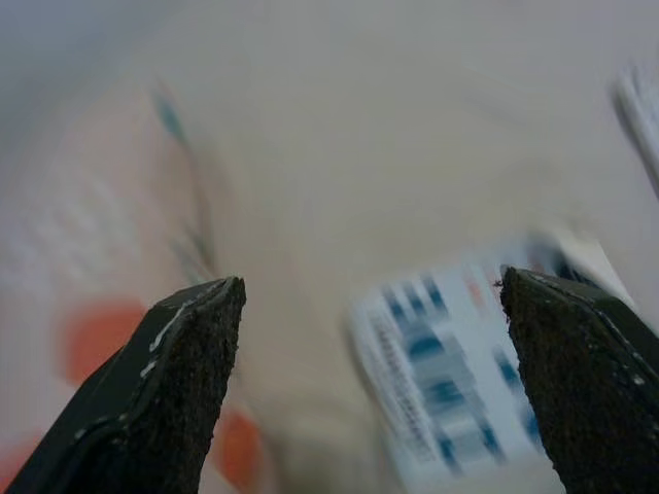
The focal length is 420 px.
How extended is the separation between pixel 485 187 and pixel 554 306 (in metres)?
0.295

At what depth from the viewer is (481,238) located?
33.8 centimetres

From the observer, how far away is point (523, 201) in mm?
341

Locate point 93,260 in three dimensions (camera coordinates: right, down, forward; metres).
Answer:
(-0.171, 0.009, 0.299)

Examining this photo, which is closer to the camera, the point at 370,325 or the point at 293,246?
the point at 370,325

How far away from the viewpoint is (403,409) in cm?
30.3

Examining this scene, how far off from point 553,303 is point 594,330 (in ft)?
0.040

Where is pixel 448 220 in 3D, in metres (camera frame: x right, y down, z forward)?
(0.097, -0.023, 0.354)

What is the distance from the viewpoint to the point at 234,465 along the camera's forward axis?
266 mm

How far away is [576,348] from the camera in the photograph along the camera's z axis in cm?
7.4

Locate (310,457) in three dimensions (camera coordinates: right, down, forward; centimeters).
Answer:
(-1.8, 16.2, 32.6)

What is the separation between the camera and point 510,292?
10.3 centimetres

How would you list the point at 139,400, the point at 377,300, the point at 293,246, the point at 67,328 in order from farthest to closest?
the point at 293,246 > the point at 377,300 > the point at 67,328 > the point at 139,400

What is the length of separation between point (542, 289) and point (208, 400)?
2.85 inches

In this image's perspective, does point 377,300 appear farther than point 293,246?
No

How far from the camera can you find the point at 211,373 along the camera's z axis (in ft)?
0.286

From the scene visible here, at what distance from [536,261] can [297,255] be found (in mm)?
201

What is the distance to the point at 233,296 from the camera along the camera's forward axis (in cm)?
10.2

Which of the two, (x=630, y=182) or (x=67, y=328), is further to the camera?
(x=630, y=182)

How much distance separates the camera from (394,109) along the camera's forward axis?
16.72 inches

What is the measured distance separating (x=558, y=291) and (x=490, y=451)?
24.6 centimetres

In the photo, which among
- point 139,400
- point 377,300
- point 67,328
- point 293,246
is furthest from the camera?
point 293,246

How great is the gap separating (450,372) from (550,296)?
0.763ft
